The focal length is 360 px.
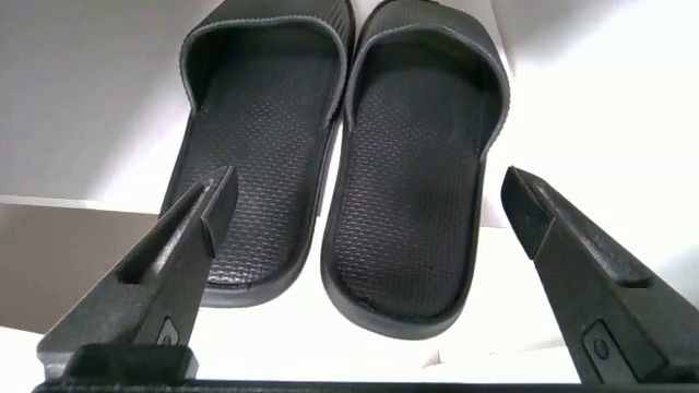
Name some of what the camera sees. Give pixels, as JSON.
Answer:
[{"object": "slippers", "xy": [344, 164]}]

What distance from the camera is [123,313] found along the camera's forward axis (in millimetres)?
66

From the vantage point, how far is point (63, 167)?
0.20 m

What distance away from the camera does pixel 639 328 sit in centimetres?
6.8
